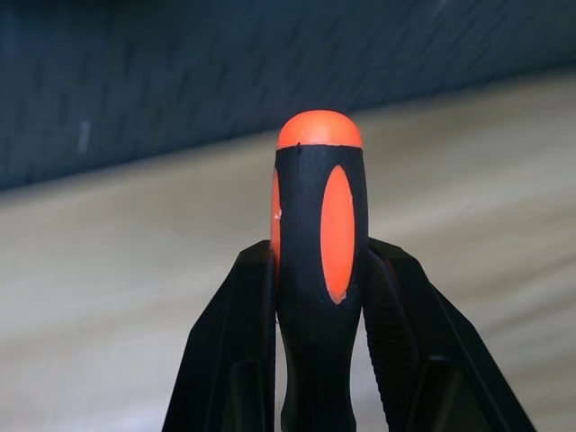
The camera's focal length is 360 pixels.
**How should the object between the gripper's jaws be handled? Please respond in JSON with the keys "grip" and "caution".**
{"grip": "Hold the handle firmly between both jaws, keeping it aligned.", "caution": "Avoid twisting or releasing it abruptly, as it may slip or fall."}

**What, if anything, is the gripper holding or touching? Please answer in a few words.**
A black and orange tool handle

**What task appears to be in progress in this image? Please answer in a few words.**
Picking up or moving a hand tool

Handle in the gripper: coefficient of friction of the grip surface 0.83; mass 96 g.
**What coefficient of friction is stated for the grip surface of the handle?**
The stated coefficient of friction of the grip surface is 0.83.

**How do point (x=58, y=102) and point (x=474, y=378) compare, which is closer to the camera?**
Point (x=474, y=378).

